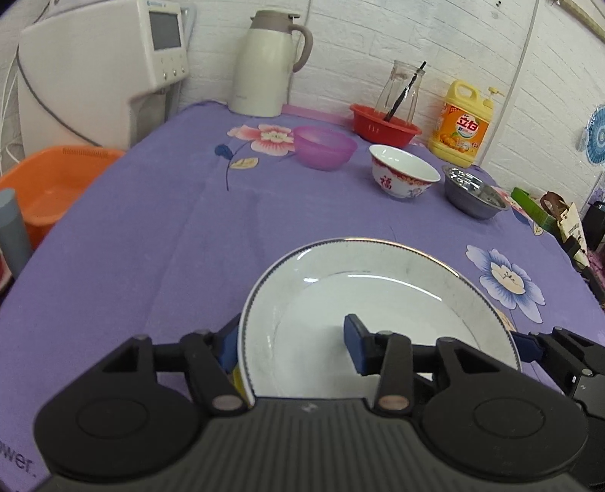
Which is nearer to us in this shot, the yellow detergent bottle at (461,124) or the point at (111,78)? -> the point at (111,78)
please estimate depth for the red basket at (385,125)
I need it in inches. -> 22.2 inches
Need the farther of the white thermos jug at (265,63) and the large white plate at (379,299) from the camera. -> the white thermos jug
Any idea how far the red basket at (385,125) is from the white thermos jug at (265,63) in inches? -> 11.6 inches
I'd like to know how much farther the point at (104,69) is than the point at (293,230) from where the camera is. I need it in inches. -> 4.3 inches
